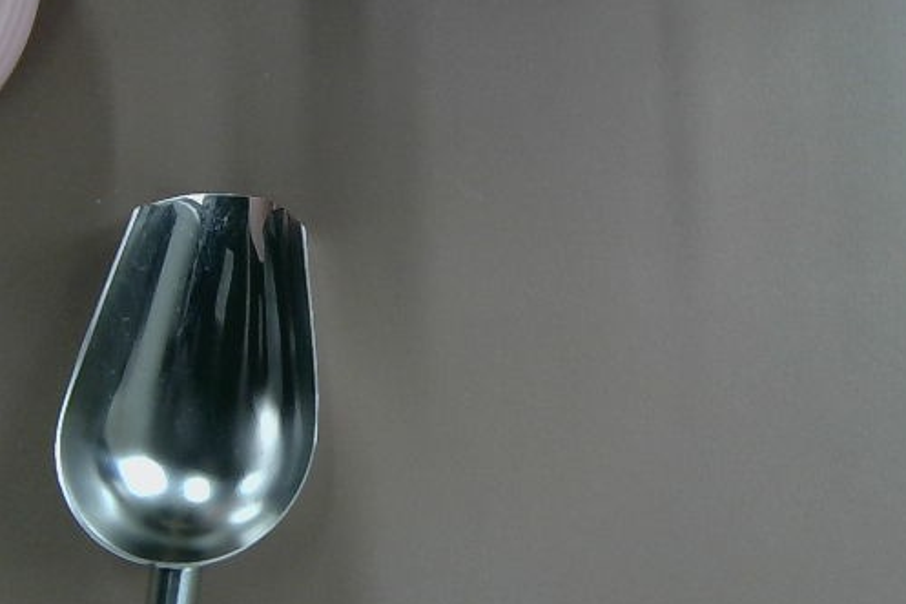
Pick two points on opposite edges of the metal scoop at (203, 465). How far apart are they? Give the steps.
Actual span ≈ 9.4 cm
Endpoints: (61, 419), (295, 496)
Span in pixels = √((295 − 61)² + (496 − 419)²) = 246 px
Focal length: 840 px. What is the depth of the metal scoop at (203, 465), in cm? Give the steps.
Depth = focal length × actual span ÷ span in pixels = 840 × 9.4 ÷ 246 = 32.1 cm
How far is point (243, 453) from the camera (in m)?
0.333
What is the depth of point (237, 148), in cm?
36.3
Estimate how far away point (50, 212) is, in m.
0.361
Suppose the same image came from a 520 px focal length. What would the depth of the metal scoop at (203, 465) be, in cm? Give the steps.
Depth = focal length × actual span ÷ span in pixels = 520 × 9.4 ÷ 246 = 19.9 cm
